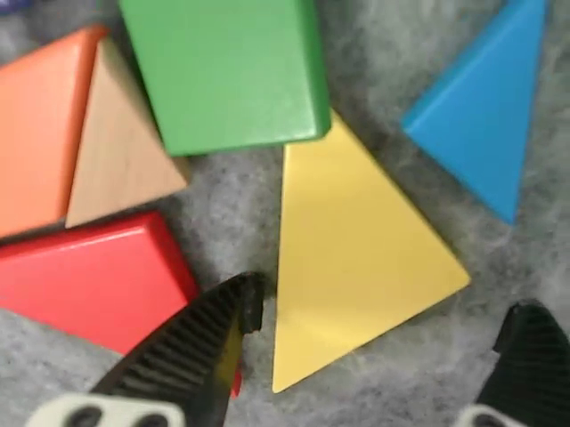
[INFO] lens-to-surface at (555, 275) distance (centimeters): 10.8
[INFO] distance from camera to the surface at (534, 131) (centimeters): 9.1
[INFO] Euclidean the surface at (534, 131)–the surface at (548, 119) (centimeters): 0.3
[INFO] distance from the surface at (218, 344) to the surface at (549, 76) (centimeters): 9.3
